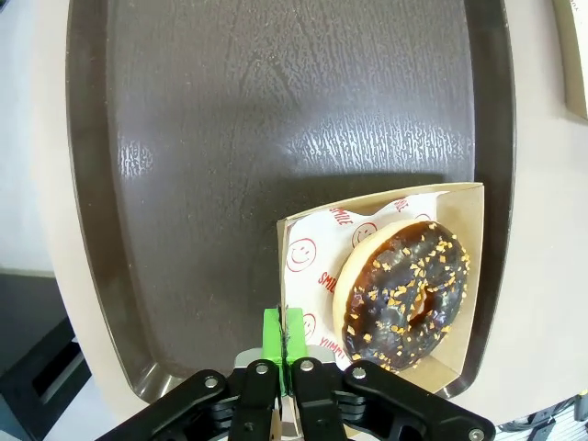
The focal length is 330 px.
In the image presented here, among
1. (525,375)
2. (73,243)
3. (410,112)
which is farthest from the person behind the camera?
(525,375)

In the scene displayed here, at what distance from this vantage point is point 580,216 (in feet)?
0.70

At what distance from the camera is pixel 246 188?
0.21m

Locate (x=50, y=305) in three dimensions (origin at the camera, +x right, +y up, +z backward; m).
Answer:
(-0.845, -0.281, -0.909)

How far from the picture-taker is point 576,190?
20.7cm

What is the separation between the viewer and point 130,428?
6.9cm

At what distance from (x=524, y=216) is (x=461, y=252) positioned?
9.3 cm

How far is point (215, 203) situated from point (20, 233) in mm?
1467

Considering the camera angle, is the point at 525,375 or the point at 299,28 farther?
the point at 525,375

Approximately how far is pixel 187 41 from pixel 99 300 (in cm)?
19.0

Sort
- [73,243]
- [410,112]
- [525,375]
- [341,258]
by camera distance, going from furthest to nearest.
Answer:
1. [525,375]
2. [73,243]
3. [410,112]
4. [341,258]

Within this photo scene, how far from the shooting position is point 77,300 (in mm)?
246

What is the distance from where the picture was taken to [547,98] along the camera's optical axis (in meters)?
0.19

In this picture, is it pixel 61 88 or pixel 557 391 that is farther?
pixel 557 391

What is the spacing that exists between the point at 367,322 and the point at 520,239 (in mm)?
158

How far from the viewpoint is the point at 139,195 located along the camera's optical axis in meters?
0.21

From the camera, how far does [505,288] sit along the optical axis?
231mm

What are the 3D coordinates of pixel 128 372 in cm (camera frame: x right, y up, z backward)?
(-13.6, -12.2, -23.1)

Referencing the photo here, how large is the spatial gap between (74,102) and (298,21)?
15.4cm

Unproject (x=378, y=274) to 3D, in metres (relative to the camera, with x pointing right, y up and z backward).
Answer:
(0.041, -0.024, -0.158)

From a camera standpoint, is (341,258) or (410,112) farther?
(410,112)

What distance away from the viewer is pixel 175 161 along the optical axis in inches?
8.09

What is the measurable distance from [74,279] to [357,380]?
0.26 metres
